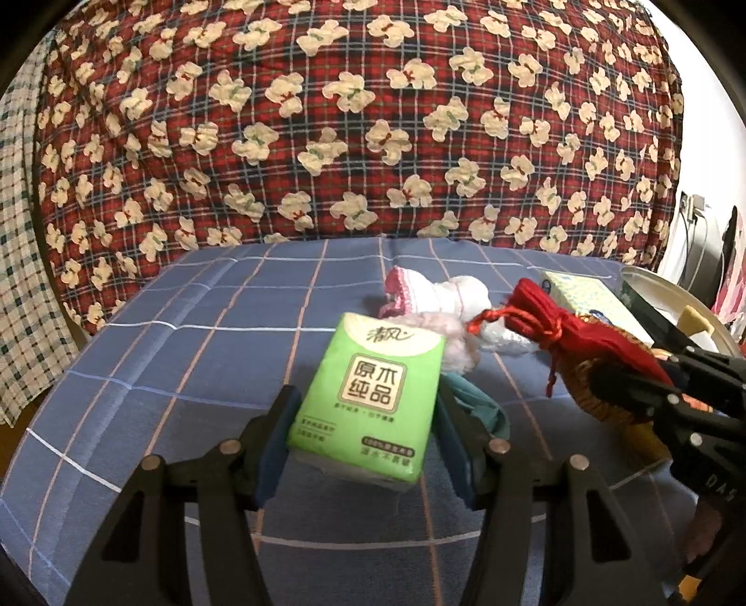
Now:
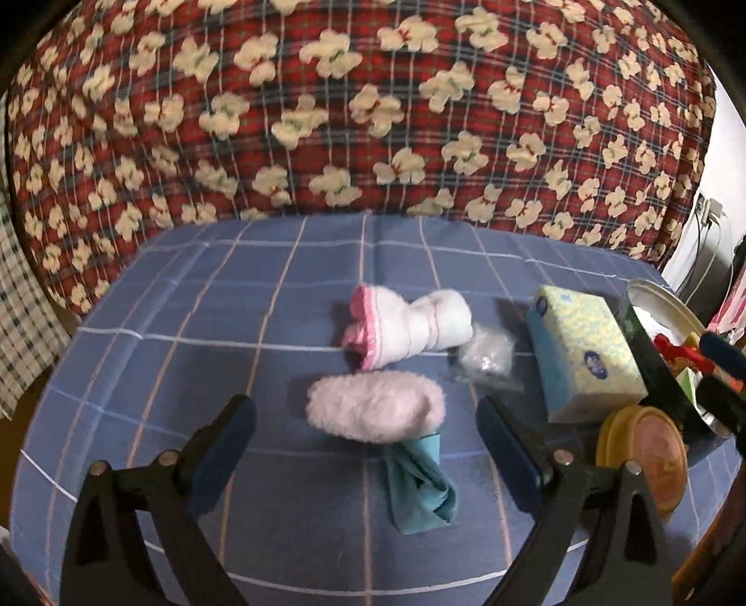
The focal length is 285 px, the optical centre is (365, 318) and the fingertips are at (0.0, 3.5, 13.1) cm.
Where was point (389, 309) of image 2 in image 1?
[420, 283]
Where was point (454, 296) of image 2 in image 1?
[472, 280]
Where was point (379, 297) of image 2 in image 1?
[410, 275]
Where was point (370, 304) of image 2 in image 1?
[403, 278]
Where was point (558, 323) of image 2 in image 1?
[562, 294]
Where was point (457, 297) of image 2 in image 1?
[475, 280]
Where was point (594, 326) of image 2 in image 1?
[594, 294]
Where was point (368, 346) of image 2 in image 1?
[405, 309]
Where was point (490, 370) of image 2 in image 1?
[510, 337]
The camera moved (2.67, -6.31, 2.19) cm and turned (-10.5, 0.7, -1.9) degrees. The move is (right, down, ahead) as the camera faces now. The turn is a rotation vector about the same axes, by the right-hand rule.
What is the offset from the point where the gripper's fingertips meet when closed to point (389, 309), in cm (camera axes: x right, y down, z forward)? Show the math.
In image 1: (420, 283)
Lens distortion: small
With the camera's turn undone = (420, 283) rotated by (10.5, -0.7, 1.9) degrees = (421, 230)
Disparity in y = 230 - 309 = -79 px
Pixels from centre = 230 - 318 = -88 px
Depth = (focal length * move down - pixels from centre * move ahead) / disparity = (285 * (-6.31) - (-88) * 2.19) / (-79) = (-1798.35 - (-192.72)) / (-79) = -1605.63 / (-79) = 20.3 cm
Right of the camera = (x - centre x) * depth / focal length = (389 - 365) * 20.3 / 285 = 1.7 cm
Down from the camera = (y - centre y) * depth / focal length = (309 - 318) * 20.3 / 285 = -0.6 cm
Offset = (right, down, depth) - fingertips = (1.7, -0.6, 20.3) - (0.0, 3.5, 13.1) = (1.7, -4.1, 7.2) cm
Would the fingertips close on that exact spot? no
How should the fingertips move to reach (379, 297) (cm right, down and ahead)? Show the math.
In image 1: (410, 275)
Lens distortion: small
With the camera's turn undone = (410, 275) rotated by (10.5, -0.7, 1.9) degrees = (411, 221)
Disparity in y = 221 - 297 = -76 px
Pixels from centre = 221 - 318 = -97 px
Depth = (focal length * move down - pixels from centre * move ahead) / disparity = (285 * (-6.31) - (-97) * 2.19) / (-76) = (-1798.35 - (-212.43)) / (-76) = -1585.92 / (-76) = 20.9 cm
Right of the camera = (x - centre x) * depth / focal length = (379 - 365) * 20.9 / 285 = 1.0 cm
Down from the camera = (y - centre y) * depth / focal length = (297 - 318) * 20.9 / 285 = -1.5 cm
Offset = (right, down, depth) - fingertips = (1.0, -1.5, 20.9) - (0.0, 3.5, 13.1) = (1.0, -5.0, 7.8) cm
Would the fingertips close on that exact spot? no
